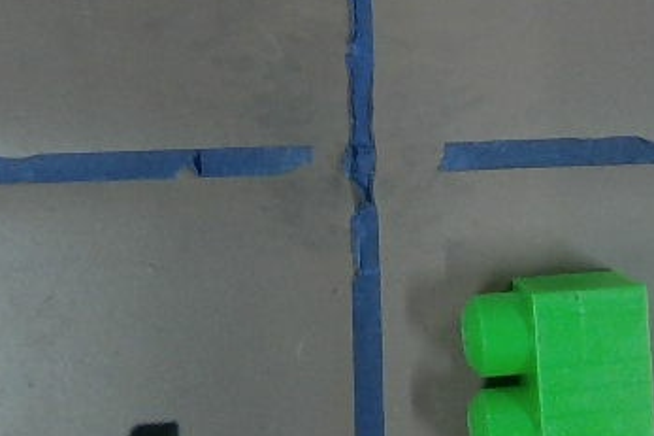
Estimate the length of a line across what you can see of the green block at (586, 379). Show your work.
Actual size ≈ 6.0 cm
Opposite edges: (486, 387), (653, 375)
Size in the image = √((653 − 486)² + (387 − 375)²) = 167 px
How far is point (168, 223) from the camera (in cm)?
30.6
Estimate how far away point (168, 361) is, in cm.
30.6
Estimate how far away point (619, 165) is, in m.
0.32
